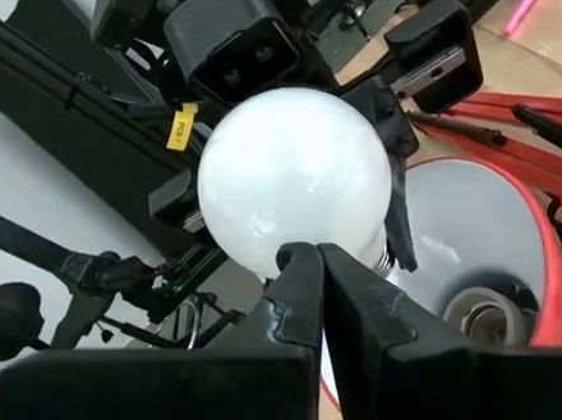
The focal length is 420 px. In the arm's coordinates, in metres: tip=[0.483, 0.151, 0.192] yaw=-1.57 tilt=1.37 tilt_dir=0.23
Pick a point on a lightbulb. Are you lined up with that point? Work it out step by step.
Lightbulb: pixel (293, 168)
Where the gripper would land if lowered vertically: right of the image
Offset right in the image ~ 0.003 m
Offset up in the image ~ 0.027 m
Image right, in the arm's axes = (cos(yaw), sin(yaw)) = (cos(-1.57), sin(-1.57)) = (0.001, -1.000)
Image up, in the arm's axes = (-sin(yaw), cos(yaw)) = (1.000, 0.001)
Move = offset right * image right + offset up * image up = 0.003 * (0.001, -1.000) + 0.027 * (1.000, 0.001) = (0.027, -0.003) m
Goal = tip + move = (0.483, 0.151) + (0.027, -0.003) = (0.510, 0.148) m
Length of the move = sqrt(0.027**2 + (-0.003)**2) = 0.027 m
Lined up (within 0.02 m)? 0.027 >= 0.02, so no
